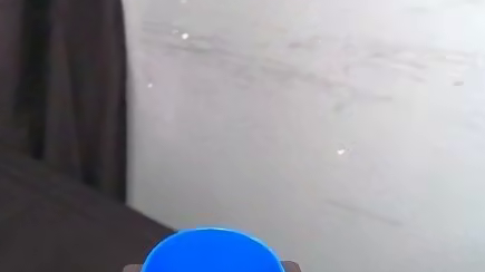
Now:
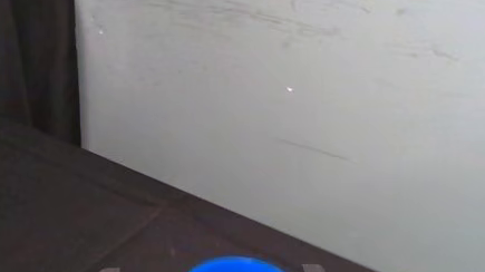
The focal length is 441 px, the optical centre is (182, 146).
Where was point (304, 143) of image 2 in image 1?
[355, 206]
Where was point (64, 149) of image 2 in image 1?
[119, 212]
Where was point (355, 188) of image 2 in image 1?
[408, 255]
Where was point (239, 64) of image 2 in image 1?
[289, 124]
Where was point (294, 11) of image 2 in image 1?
[347, 77]
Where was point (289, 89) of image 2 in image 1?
[340, 152]
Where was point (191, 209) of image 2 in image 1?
out of view
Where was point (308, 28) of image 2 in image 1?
[361, 94]
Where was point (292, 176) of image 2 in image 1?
[342, 238]
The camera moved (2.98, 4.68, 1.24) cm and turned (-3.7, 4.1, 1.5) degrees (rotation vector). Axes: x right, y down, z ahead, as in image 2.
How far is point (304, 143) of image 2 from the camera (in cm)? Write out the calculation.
Same point in image 1: (355, 206)
Lens distortion: small
Without the rotation = (355, 206) rotated by (3.7, -4.1, -1.5) degrees = (320, 172)
Parallax in y = 172 − 143 = 29 px
Pixels from centre = 172 − 146 = 26 px
Depth = (focal length × move down − pixels from centre × move ahead) ÷ parallax = (441 × 4.68 − 26 × 1.24) ÷ 29 = (2063.88 − 32.24) ÷ 29 = 2031.64 ÷ 29 = 70.1 cm
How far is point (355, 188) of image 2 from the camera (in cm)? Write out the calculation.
Same point in image 1: (408, 255)
Lens distortion: small
Without the rotation = (408, 255) rotated by (3.7, -4.1, -1.5) degrees = (369, 217)
Parallax in y = 217 − 188 = 29 px
Pixels from centre = 217 − 146 = 71 px
Depth = (focal length × move down − pixels from centre × move ahead) ÷ parallax = (441 × 4.68 − 71 × 1.24) ÷ 29 = (2063.88 − 88.04) ÷ 29 = 1975.84 ÷ 29 = 68.1 cm
